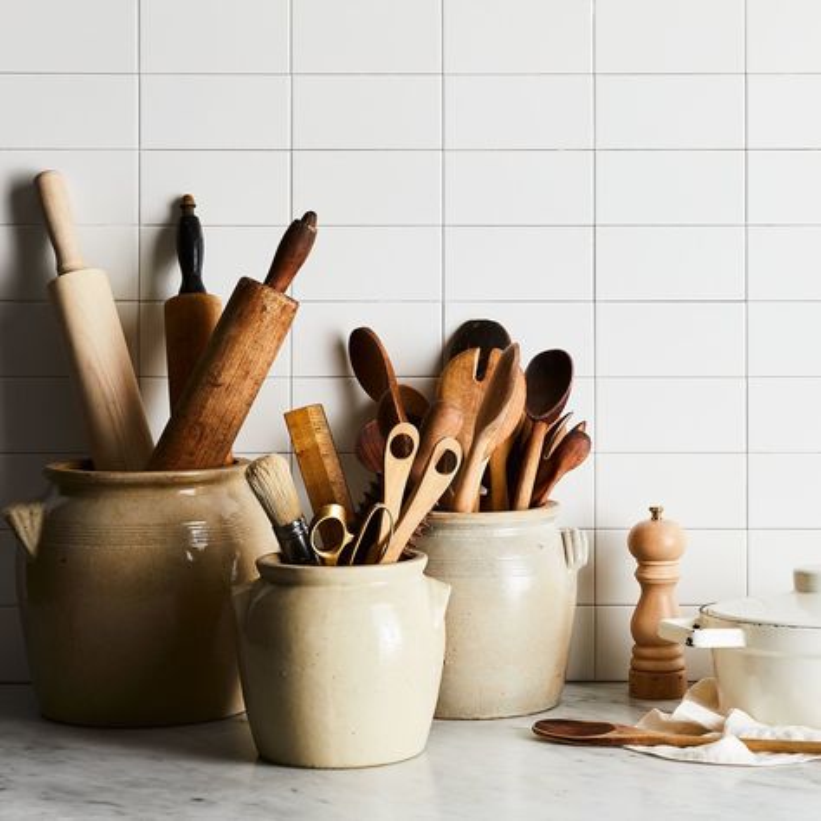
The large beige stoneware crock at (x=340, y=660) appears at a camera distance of 77.3 in.
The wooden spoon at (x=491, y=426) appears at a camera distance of 83.5 in.
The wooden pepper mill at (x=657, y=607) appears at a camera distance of 89.3 in.
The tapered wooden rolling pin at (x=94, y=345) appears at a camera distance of 88.0 in.
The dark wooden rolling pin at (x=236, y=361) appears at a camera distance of 84.6 in.
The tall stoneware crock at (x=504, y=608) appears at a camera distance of 84.7 in.
